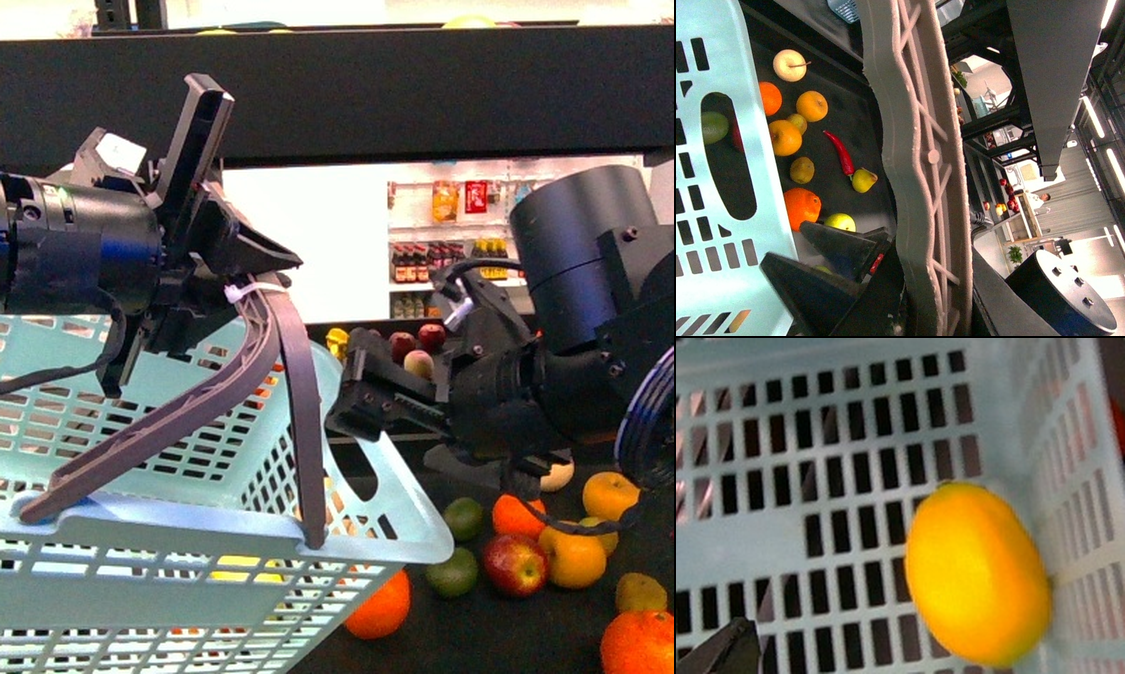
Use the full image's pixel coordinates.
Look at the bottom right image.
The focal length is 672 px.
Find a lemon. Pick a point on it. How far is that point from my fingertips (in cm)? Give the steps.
Where the fingertips would meet: at (1024, 646), depth ≈ 10.0 cm
Lemon: at (975, 572), depth ≈ 28.2 cm
Forward = object depth - fingertip depth = 28.2 - 10.0 = 18.2 cm
Right of the fingertips ≈ -0.6 cm
Down from the fingertips ≈ 1.0 cm
Total distance = √(forward² + right² + down²) = √(18.2² + (-0.6)² + 1.0²) = 18.2 cm
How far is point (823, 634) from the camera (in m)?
0.336
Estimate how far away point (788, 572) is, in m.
0.334
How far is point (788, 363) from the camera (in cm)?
35.4
